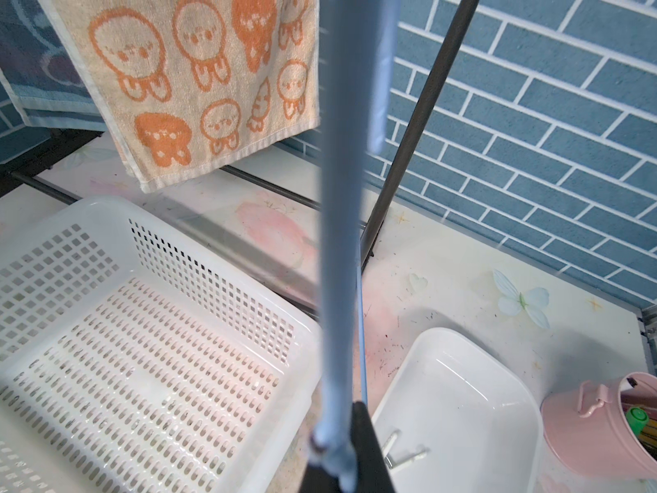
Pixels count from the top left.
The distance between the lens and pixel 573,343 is 436 mm.
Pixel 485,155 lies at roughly 467 mm from the camera.
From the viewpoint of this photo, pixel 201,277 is 343 mm away.
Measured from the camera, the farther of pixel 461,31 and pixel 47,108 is pixel 47,108.
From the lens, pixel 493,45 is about 375 mm away.
